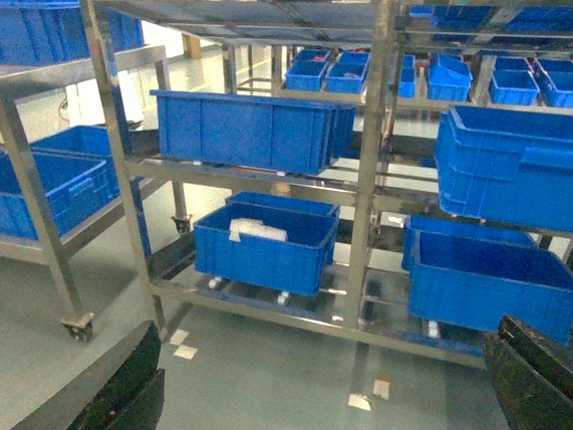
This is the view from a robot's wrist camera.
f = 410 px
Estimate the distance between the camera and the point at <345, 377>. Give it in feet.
It's 4.2 feet away.
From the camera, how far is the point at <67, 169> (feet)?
Around 5.1 feet.
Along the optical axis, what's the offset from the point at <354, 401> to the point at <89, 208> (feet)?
0.7 feet more distance.
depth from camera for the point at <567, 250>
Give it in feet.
The depth is 4.8 feet.
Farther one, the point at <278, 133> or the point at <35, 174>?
The point at <35, 174> is further.
